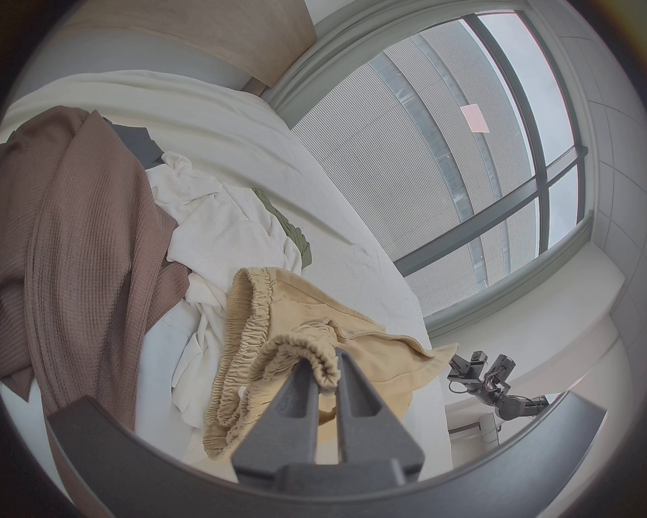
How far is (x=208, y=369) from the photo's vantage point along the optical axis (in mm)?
105

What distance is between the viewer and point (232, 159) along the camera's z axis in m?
0.292

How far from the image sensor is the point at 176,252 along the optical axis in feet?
0.398

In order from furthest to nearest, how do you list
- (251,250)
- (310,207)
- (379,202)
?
(379,202), (310,207), (251,250)

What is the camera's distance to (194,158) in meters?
0.212

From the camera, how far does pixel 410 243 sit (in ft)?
4.508

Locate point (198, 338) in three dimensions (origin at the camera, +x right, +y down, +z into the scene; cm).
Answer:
(-9.7, 6.2, 11.2)

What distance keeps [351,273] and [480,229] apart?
1.298m

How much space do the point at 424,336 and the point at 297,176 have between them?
3.931 feet

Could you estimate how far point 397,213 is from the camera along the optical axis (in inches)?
48.85

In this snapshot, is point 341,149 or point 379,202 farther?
point 379,202

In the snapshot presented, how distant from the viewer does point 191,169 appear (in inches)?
7.17

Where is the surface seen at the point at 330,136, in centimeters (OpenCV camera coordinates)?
(4.7, -77.1, 96.1)

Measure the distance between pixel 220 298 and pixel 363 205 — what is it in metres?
1.246

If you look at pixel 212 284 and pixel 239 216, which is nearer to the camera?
pixel 212 284

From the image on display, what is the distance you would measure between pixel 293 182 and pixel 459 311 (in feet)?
6.168

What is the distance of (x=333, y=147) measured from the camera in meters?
1.004

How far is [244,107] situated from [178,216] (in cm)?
62.1

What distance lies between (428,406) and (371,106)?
1.556m

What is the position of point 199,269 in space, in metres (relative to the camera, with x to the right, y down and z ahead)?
(-0.106, 0.009, 0.131)

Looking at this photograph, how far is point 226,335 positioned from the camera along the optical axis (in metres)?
0.125

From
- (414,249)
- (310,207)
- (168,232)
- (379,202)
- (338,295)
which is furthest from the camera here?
(414,249)
